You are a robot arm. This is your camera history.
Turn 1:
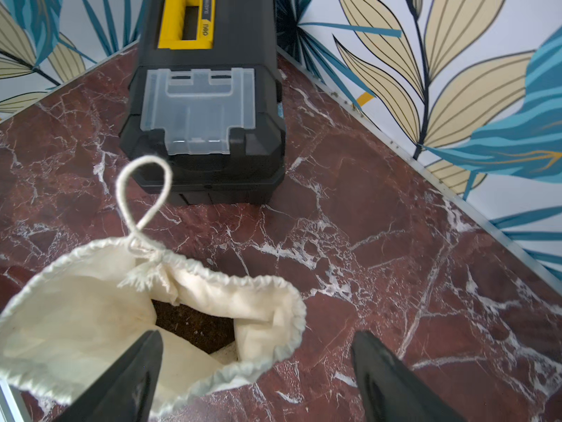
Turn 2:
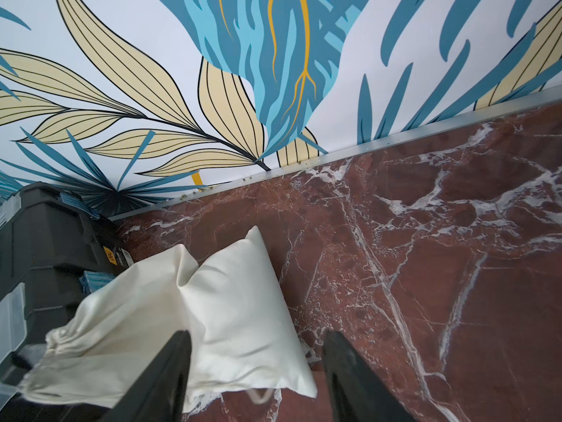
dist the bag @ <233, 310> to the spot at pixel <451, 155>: 33.0 cm
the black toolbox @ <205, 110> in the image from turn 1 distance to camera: 26.1 cm
